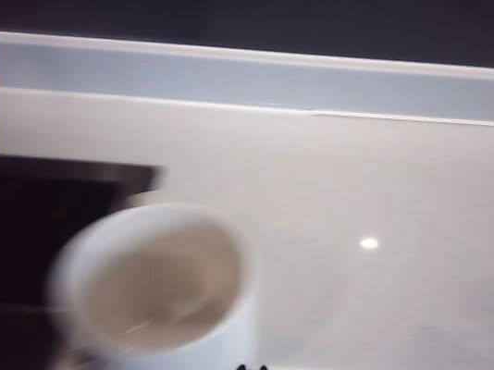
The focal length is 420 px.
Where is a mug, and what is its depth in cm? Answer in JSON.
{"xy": [154, 286], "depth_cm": 24.5}
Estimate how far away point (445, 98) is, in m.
0.427
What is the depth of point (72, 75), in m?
0.411
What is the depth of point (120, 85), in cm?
41.7
